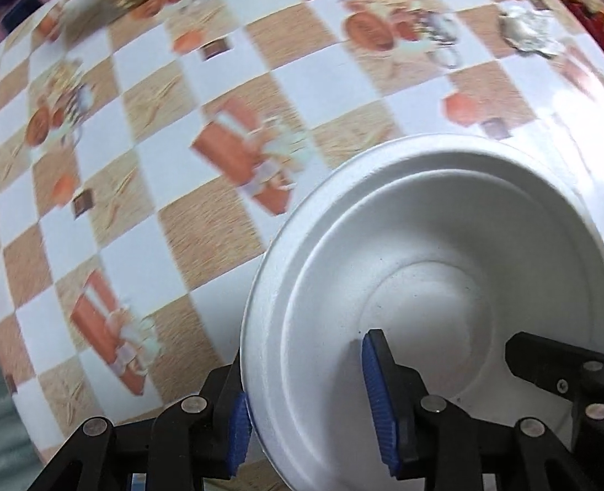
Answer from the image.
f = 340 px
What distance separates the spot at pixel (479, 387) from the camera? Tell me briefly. The range from the camera to the spot at pixel (479, 387) is 5.2 inches.
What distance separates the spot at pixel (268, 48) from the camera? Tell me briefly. The range from the camera to the spot at pixel (268, 48) is 10.5 inches.
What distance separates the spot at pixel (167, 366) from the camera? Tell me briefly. The range from the camera to the spot at pixel (167, 366) is 9.1 inches.
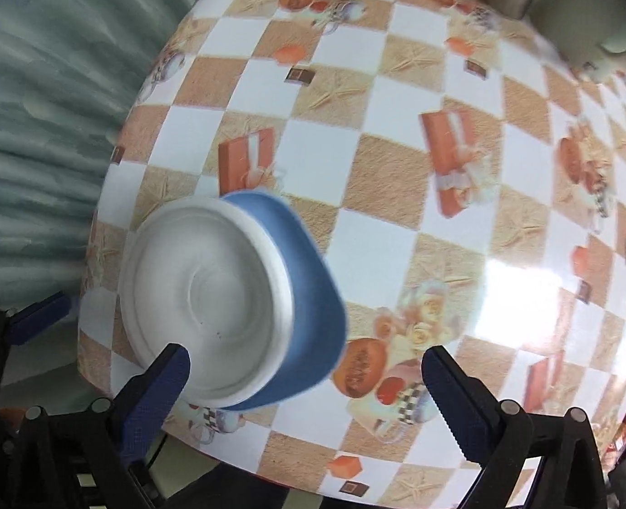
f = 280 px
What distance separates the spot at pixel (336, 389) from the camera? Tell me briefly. The range from the camera to the spot at pixel (336, 389) is 7.6 inches.
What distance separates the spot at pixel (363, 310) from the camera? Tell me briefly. The range from the camera to the spot at pixel (363, 310) is 7.7 inches.
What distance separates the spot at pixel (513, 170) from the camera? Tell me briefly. The range from the camera to the spot at pixel (513, 170) is 7.3 inches.
